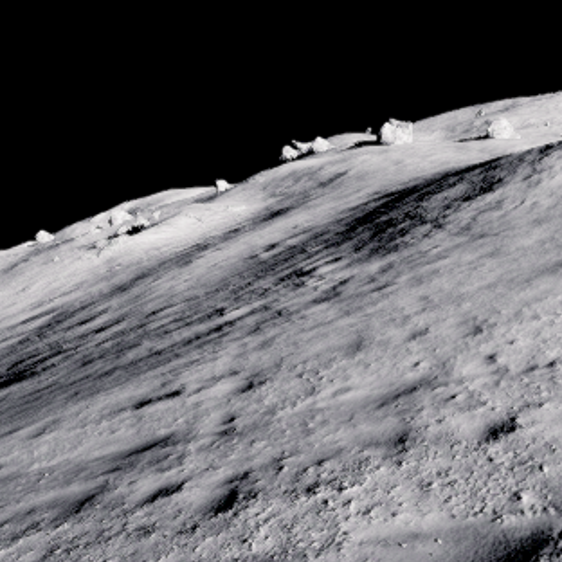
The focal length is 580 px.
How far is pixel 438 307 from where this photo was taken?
12010 mm

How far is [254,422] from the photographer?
28.4 feet

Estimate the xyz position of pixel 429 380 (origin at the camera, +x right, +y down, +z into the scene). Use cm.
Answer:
(222, 154, 866)

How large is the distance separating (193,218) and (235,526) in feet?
138

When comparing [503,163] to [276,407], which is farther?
[503,163]

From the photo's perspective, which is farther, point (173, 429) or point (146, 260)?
point (146, 260)

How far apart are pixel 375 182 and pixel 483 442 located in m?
38.3

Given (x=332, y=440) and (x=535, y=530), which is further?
(x=332, y=440)

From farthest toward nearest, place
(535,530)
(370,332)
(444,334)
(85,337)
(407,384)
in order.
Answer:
1. (85,337)
2. (370,332)
3. (444,334)
4. (407,384)
5. (535,530)

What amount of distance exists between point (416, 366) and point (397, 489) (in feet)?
12.1

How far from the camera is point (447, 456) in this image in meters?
6.30

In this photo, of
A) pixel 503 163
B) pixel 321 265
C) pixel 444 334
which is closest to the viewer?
pixel 444 334

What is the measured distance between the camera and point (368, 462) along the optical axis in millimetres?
6496

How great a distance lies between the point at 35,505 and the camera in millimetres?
7229

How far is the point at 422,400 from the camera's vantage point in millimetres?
7944

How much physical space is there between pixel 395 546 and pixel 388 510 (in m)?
0.60

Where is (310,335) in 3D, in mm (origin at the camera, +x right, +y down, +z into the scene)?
(620, 1238, 12396)

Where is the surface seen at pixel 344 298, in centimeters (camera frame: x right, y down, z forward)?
(160, 52, 1488)

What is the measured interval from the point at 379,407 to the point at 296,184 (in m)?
51.7

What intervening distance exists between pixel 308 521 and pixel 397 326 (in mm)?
6485

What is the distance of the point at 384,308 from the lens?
12.9m

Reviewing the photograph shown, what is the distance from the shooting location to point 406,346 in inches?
406

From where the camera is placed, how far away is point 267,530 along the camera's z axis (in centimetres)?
547
